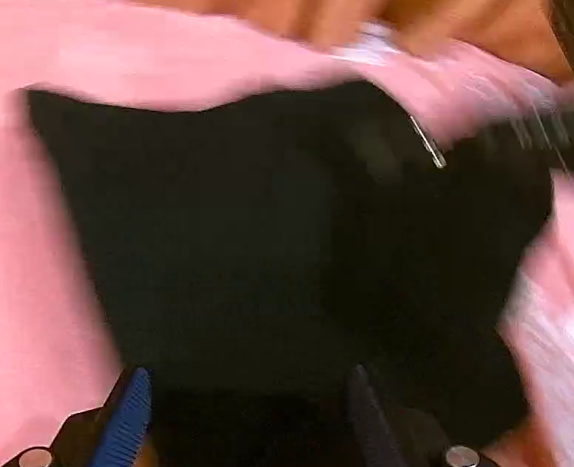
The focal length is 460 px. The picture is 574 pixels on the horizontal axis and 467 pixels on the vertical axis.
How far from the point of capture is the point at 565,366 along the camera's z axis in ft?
0.929

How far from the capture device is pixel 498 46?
82.3 centimetres

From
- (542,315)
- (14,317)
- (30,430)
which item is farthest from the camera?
(542,315)

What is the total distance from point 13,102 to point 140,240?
0.527ft

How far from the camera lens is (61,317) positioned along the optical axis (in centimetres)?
18.0

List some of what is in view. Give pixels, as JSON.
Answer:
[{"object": "black garment", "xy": [301, 282]}]

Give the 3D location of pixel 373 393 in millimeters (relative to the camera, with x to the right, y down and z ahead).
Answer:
(22, 39, 108)

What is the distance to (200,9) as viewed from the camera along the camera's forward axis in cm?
46.9

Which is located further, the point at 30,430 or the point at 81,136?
the point at 81,136

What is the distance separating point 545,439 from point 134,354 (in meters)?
0.243

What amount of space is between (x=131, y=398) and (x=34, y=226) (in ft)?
0.485

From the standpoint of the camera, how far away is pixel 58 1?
0.390 metres

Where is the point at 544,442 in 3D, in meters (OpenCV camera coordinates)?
(0.161, 0.124, 0.227)

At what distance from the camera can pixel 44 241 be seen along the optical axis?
20.3 cm

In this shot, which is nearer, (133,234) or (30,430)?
(30,430)

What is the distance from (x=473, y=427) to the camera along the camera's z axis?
20.6cm

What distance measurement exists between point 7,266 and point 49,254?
0.023 meters

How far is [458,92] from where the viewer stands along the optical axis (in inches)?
22.65
